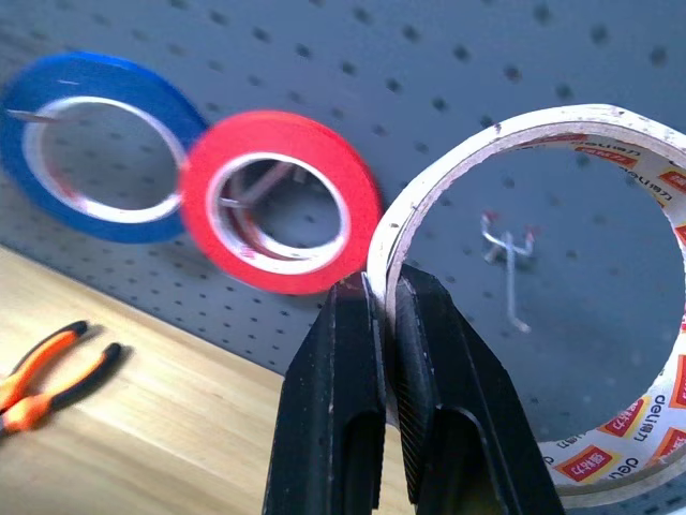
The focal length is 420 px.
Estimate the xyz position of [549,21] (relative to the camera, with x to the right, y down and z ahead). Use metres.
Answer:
(0.090, -0.101, 0.180)

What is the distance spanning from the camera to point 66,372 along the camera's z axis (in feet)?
1.115

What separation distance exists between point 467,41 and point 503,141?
13.8 cm

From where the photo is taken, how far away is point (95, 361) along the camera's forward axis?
0.351m

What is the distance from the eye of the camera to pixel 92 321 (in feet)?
1.226

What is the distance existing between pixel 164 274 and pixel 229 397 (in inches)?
4.87

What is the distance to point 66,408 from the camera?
1.054ft

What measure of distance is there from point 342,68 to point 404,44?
0.109ft

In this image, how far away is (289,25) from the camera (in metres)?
0.213

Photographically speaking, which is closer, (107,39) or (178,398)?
(107,39)

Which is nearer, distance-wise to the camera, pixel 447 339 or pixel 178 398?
pixel 447 339

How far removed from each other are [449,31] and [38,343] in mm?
379

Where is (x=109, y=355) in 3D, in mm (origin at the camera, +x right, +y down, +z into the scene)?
(-193, 82, 352)

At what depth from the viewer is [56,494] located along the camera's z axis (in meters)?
0.282

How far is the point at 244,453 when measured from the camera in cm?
32.6

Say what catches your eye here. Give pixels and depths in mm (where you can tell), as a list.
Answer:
- bare hook [511,252]: 246 mm
- tape [515,289]

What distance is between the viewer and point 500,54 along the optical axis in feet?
0.632
